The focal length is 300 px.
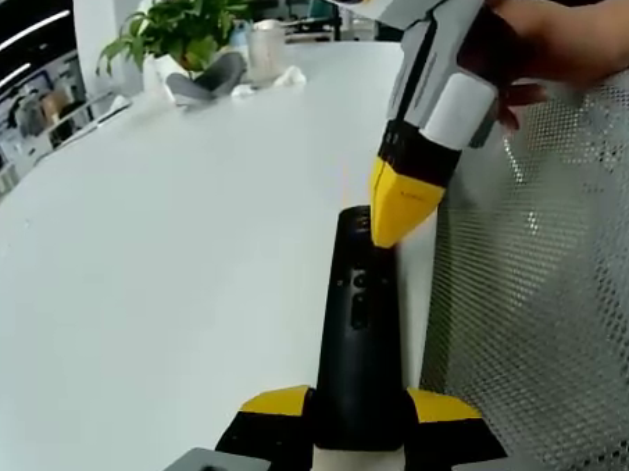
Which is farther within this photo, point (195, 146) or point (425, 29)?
point (195, 146)

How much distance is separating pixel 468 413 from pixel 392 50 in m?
1.127

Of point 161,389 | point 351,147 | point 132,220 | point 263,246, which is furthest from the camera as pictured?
point 351,147

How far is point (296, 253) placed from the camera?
0.631 feet

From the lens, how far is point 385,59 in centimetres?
73.8

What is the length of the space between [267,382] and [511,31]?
0.625ft

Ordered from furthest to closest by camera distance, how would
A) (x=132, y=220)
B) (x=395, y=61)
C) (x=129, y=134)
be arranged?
(x=395, y=61), (x=129, y=134), (x=132, y=220)

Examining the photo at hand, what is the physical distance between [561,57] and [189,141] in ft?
1.365

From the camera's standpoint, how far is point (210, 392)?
0.420ft

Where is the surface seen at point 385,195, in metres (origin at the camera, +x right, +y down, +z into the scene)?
(0.031, -0.018, 0.127)

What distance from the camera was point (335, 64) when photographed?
69.0 centimetres

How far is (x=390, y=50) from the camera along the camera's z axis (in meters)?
0.896

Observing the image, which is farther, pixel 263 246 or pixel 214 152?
pixel 214 152

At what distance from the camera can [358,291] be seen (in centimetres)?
14.0

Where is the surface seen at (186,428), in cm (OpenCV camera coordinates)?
(-6.9, 9.3, 11.3)

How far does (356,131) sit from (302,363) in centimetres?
27.2

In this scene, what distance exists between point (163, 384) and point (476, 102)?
0.198 meters

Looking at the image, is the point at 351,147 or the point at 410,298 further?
the point at 351,147

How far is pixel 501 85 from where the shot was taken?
82 millimetres

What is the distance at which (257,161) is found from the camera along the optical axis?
11.62 inches

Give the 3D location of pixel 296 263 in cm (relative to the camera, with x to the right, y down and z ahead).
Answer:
(-1.2, 1.8, 18.6)

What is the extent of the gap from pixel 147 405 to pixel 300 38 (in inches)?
110.98

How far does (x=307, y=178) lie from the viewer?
25.9 centimetres
